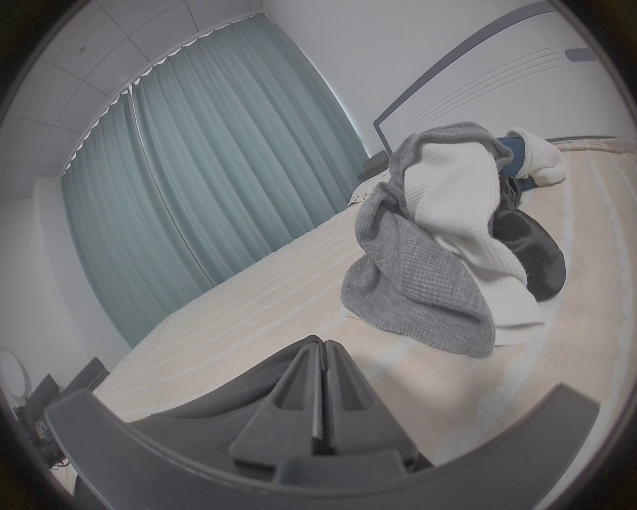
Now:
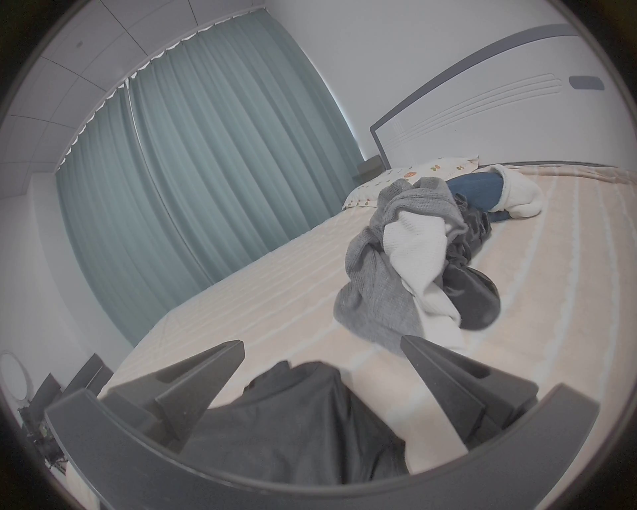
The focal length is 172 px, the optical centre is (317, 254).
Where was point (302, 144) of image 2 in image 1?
[305, 143]
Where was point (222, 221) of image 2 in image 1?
[225, 222]
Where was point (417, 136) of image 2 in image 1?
[422, 126]
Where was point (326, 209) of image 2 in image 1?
[331, 208]
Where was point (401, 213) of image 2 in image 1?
[425, 147]
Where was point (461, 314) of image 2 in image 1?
[527, 274]
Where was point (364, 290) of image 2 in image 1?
[383, 260]
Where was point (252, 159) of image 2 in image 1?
[255, 159]
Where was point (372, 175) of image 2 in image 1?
[377, 171]
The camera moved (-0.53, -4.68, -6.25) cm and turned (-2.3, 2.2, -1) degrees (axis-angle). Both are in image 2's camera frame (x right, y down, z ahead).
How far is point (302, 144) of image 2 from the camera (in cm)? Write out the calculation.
Match in image 1: (305, 143)
Lens distortion: too large to triangulate
Depth ≈ 127.9 cm
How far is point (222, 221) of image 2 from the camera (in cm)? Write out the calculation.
Match in image 1: (225, 222)
Lens distortion: too large to triangulate
Depth ≈ 125.9 cm
